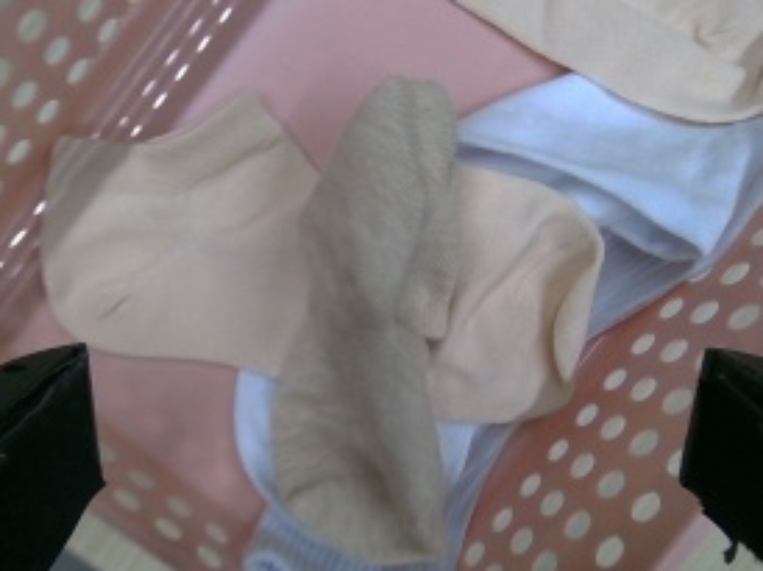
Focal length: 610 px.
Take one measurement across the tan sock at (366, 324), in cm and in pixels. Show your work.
Actual size ~ 14.2 cm
Edge pixels: (355, 554), (378, 84)
Size in the image = sqrt((378 - 355)**2 + (554 - 84)**2) = 471 px
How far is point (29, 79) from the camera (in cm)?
16.4
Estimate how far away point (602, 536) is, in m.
0.163
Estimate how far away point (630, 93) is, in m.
0.205
